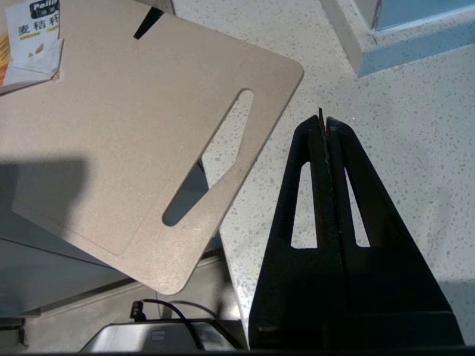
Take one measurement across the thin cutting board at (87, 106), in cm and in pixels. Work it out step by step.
Real size ≈ 24.9 cm
Opposite edges: (26, 217), (144, 4)
Size in the image = √((144 − 26)² + (217 − 4)²) = 244 px
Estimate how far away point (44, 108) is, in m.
0.38
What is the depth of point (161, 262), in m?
0.31
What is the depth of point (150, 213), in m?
0.33
